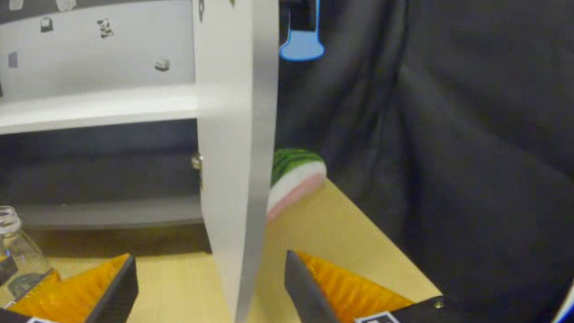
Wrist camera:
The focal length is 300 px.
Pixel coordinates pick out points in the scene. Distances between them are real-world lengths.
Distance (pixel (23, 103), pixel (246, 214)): 0.51m.
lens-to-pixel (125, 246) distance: 0.50m.
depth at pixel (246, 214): 0.18m.
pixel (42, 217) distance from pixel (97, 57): 0.40m.
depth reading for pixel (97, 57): 0.48m.
